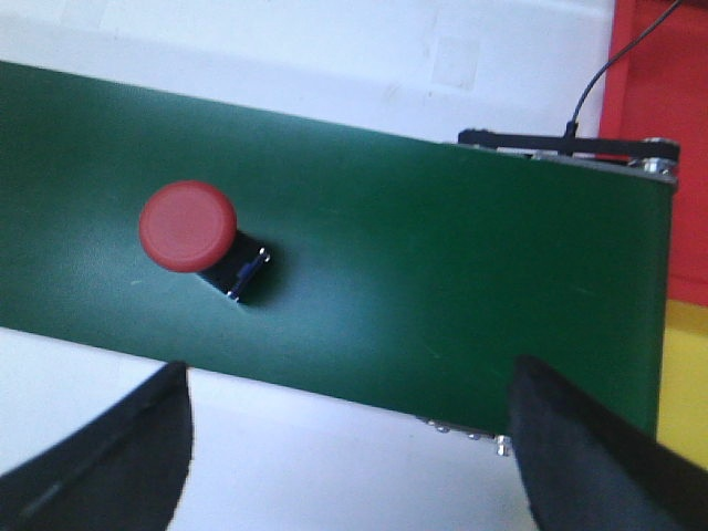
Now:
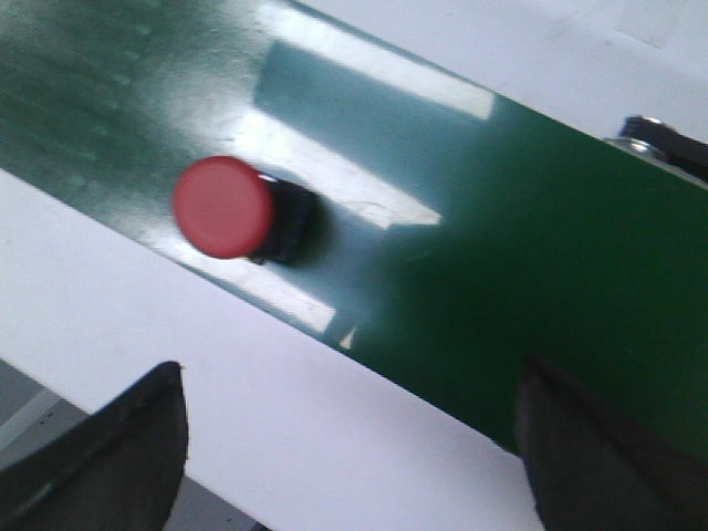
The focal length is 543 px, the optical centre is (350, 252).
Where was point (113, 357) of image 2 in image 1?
hidden
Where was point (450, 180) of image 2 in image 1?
[330, 200]
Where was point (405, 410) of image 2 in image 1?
[353, 447]
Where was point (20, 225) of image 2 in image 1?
out of view
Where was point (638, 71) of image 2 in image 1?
[460, 108]
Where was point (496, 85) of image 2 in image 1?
hidden
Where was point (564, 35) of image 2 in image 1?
[396, 95]
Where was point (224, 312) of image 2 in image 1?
hidden
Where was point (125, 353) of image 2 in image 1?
hidden
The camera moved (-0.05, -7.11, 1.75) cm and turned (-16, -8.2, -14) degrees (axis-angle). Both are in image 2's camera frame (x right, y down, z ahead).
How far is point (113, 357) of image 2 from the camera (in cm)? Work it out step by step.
In image 1: hidden, so can't triangulate
Depth ≈ 35.9 cm
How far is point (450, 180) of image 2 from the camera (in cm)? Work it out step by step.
In image 1: (330, 200)
Lens distortion: small
Without the rotation = (330, 200) rotated by (16, 8.2, 14) degrees = (443, 45)
Disparity in y = 45 - 180 = -135 px
Pixels from centre = 45 - 252 = -207 px
Depth = (focal length · move down - pixels from centre · move ahead) / disparity = (543 · (-7.11) - (-207) · 1.75) / (-135) = (-3860.73 - (-362.25)) / (-135) = -3498.48 / (-135) = 25.9 cm
